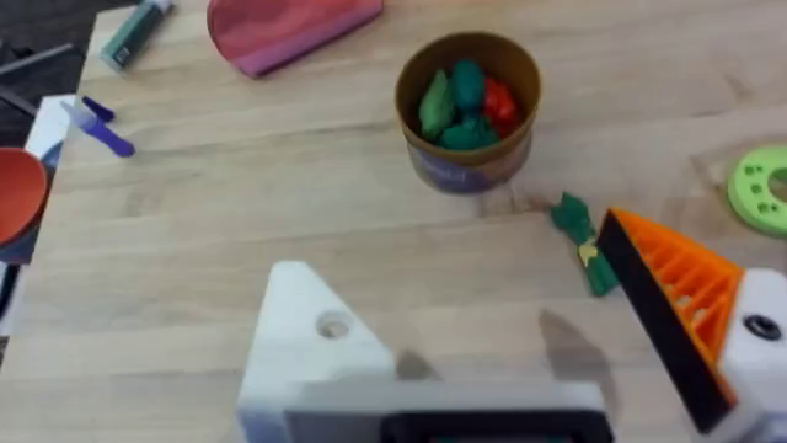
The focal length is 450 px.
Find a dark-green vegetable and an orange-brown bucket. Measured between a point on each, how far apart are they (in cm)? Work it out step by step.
Dark-green vegetable: at (583, 240), depth ≈ 46.3 cm
Orange-brown bucket: at (467, 105), depth ≈ 47.6 cm
Offset in the image plane ≈ 18.5 cm
Depth offset = 47.6 - 46.3 = 1.3 cm
Distance = √(offset in the image plane² + depth offset²) = √(18.5² + 1.3²) = 18.5 cm
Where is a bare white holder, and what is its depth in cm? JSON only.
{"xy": [306, 339], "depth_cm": 13.6}
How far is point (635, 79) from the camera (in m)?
0.56
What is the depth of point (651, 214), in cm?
47.7
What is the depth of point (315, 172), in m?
0.57
